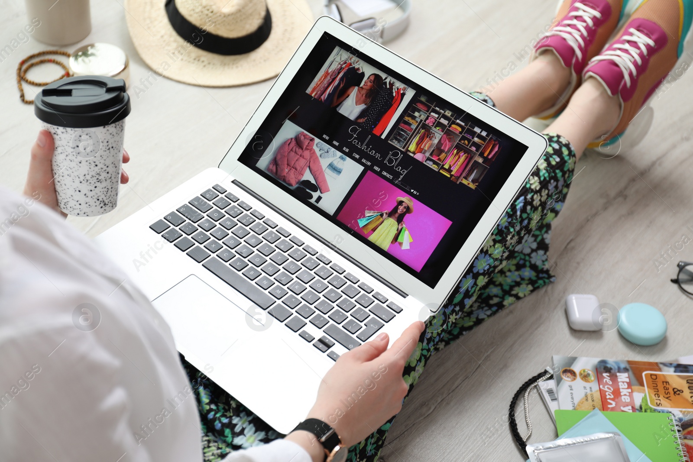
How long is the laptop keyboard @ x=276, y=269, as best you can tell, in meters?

0.259

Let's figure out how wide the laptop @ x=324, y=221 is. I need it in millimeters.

283

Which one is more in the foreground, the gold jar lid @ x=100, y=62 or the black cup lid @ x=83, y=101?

black cup lid

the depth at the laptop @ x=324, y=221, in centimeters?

94.3

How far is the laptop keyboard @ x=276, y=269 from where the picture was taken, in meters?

0.917

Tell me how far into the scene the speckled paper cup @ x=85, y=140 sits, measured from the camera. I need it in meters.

0.785

